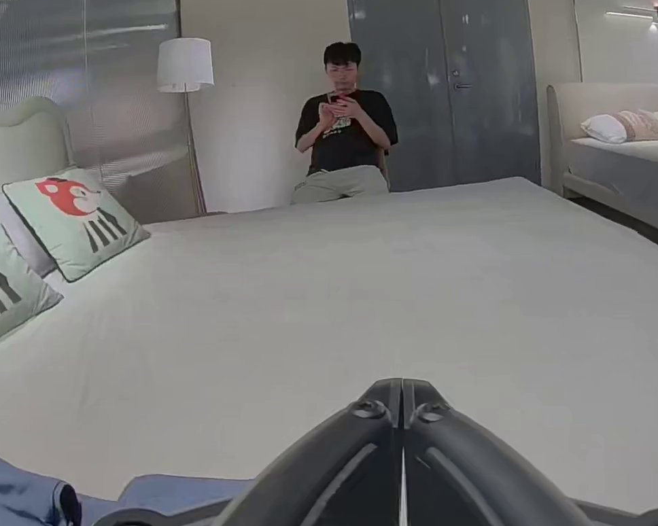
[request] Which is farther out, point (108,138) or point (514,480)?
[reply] Probably point (108,138).
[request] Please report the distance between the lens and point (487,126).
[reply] Depth: 2.720 metres.
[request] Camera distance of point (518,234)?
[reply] Point (518,234) sits about 0.813 metres away.
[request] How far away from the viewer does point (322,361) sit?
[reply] About 0.514 metres from the camera.
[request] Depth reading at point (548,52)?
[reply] 2.413 metres or so.
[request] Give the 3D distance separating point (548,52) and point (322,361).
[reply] It's about 3.135 metres.
